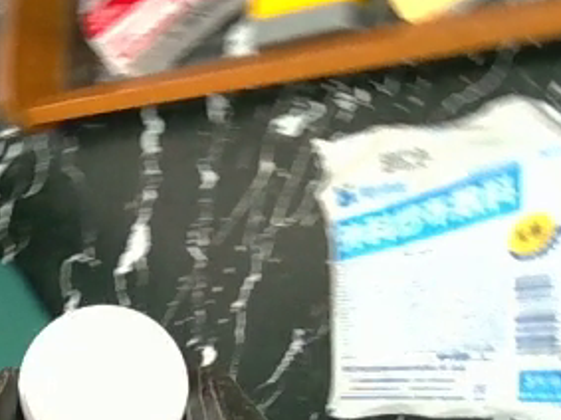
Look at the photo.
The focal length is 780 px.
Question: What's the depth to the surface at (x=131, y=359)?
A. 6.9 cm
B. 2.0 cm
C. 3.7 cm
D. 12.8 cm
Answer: D

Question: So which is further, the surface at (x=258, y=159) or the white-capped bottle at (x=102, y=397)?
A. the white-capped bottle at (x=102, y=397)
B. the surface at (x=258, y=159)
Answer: B

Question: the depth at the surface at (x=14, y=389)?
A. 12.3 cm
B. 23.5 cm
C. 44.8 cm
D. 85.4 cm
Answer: A

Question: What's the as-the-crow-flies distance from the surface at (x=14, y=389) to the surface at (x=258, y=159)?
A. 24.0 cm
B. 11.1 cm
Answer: A

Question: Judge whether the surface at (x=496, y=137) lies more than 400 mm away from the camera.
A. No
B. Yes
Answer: A

